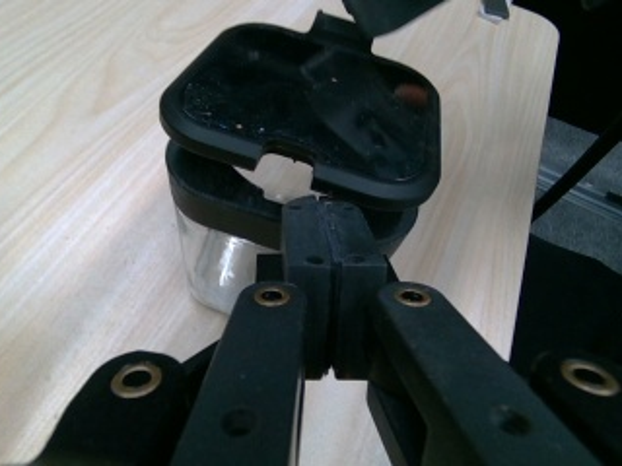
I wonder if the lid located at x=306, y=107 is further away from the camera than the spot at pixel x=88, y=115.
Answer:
No.
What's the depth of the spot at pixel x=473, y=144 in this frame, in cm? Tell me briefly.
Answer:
The spot at pixel x=473, y=144 sits 27.0 centimeters from the camera.
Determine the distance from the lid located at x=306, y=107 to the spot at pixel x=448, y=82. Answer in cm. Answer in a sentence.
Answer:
The real-world distance between the lid located at x=306, y=107 and the spot at pixel x=448, y=82 is approximately 20.9 centimeters.
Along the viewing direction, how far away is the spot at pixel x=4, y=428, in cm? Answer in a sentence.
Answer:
In this image, the depth of the spot at pixel x=4, y=428 is roughly 14.3 centimeters.
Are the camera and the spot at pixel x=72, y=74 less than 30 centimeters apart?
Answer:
Yes.
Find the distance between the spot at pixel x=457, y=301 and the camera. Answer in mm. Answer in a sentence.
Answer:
Measured from the camera, the spot at pixel x=457, y=301 is 205 millimeters away.
